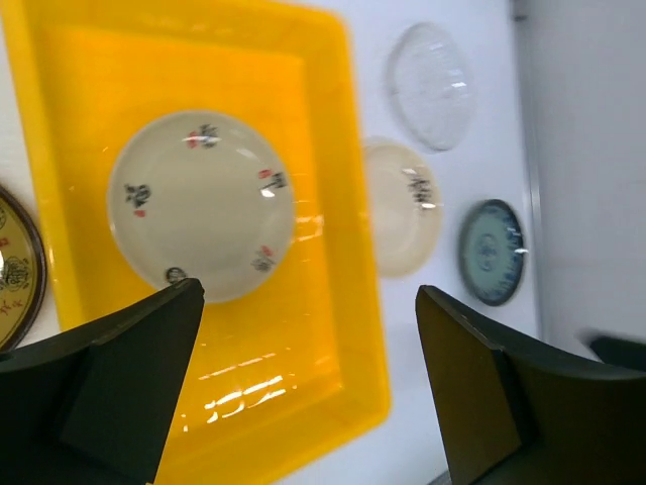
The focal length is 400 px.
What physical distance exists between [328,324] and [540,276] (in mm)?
452

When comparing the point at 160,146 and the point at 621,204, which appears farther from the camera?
the point at 621,204

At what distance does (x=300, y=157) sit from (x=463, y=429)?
12.66 inches

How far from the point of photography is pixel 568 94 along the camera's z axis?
646 mm

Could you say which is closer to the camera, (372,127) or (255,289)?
(255,289)

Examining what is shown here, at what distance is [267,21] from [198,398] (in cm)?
31.4

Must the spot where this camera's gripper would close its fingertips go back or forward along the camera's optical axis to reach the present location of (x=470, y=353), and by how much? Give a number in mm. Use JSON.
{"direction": "back", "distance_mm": 55}

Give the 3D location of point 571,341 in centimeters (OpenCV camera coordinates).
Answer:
(44.4, 16.9, 70.0)

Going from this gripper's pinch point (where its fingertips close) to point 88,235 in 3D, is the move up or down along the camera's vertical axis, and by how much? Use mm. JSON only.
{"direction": "up", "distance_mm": 24}

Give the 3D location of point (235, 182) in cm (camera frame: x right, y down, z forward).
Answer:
(-7.5, -5.5, 34.0)

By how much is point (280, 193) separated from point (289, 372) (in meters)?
0.169

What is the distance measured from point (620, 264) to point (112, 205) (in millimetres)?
711

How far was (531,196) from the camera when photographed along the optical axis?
657 millimetres

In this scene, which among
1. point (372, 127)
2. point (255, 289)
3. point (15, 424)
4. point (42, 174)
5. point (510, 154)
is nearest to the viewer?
point (15, 424)

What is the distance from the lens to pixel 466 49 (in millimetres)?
545

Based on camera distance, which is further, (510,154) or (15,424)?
(510,154)

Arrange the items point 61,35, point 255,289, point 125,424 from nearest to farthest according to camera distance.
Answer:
point 125,424 < point 61,35 < point 255,289

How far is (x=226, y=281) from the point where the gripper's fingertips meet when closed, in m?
0.194

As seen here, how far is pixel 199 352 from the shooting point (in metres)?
0.330

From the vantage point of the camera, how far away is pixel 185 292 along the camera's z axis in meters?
0.135

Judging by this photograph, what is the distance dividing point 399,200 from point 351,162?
0.130 m

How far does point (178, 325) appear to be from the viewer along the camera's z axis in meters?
0.128

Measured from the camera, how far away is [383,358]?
373mm

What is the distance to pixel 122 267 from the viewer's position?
296 mm

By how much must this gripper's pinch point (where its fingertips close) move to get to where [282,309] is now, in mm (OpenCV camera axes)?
(-32, 43, 225)

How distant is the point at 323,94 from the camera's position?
369mm

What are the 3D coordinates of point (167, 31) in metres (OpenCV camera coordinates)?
(-0.121, -0.166, 0.305)
